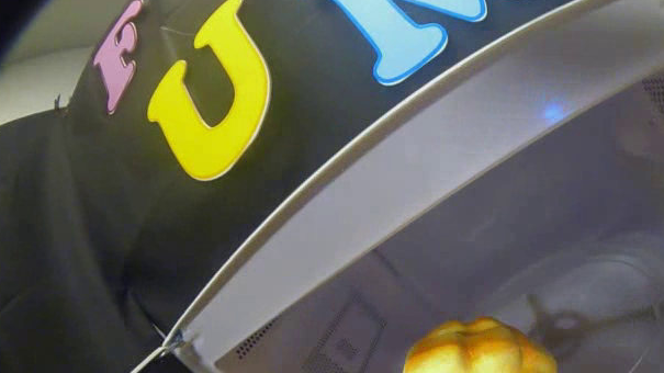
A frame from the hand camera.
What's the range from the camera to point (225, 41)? 0.569 meters
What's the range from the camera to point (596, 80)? 0.078 meters
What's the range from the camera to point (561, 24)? 0.079 meters
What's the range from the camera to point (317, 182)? 0.124 meters
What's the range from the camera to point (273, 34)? 0.521 meters
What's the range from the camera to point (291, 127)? 0.526 meters
